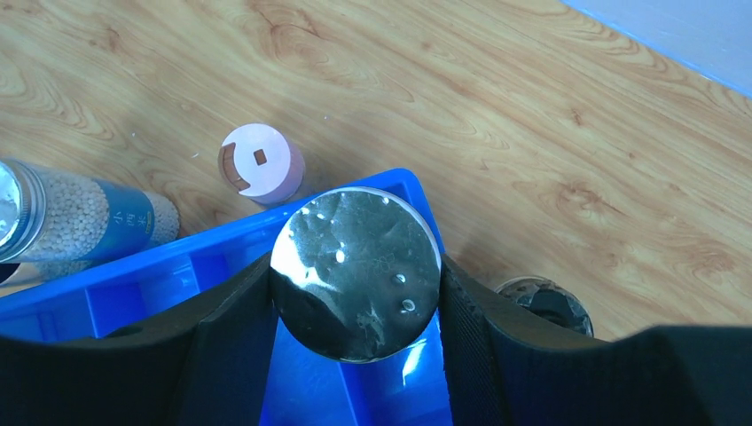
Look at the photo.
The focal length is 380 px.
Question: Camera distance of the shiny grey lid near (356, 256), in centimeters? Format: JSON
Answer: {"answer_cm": 11.9}

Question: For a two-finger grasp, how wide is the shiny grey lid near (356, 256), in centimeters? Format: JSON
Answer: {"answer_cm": 5.4}

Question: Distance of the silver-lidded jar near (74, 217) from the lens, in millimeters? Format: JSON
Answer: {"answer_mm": 232}

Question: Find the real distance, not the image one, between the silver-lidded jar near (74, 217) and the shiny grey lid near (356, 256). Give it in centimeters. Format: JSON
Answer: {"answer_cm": 21.1}

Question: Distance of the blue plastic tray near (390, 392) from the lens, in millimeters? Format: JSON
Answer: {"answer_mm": 321}

